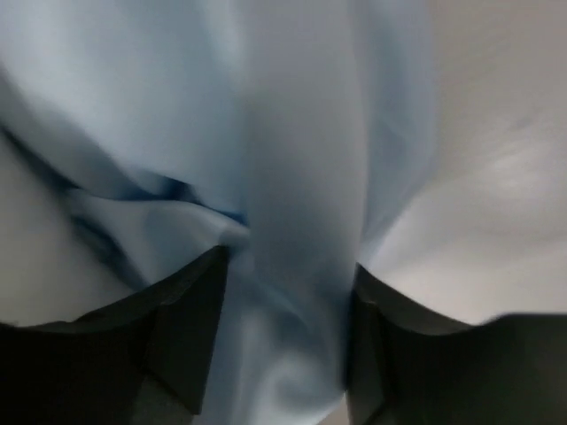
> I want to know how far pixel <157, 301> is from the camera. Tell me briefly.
8.6 centimetres.
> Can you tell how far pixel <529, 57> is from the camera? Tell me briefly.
Pixel <529, 57> sits about 12.0 centimetres away.
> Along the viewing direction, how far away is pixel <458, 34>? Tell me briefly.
I'd estimate 12.1 centimetres.
